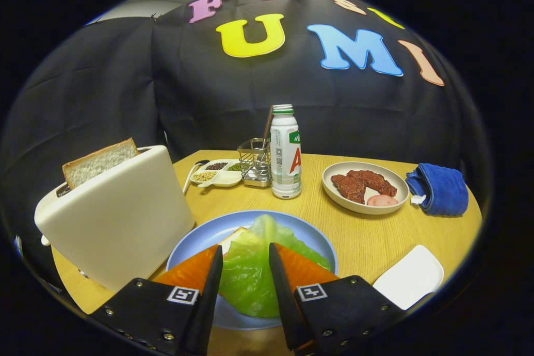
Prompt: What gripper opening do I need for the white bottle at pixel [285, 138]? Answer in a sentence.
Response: Edge to edge, the white bottle at pixel [285, 138] spans 5.6cm.

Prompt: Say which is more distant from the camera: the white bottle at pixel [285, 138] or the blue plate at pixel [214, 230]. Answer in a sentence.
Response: Of the white bottle at pixel [285, 138] and the blue plate at pixel [214, 230], the camera is farther from the white bottle.

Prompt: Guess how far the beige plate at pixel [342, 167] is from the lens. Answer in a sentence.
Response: The distance between the lens and the beige plate at pixel [342, 167] is 39.0cm.

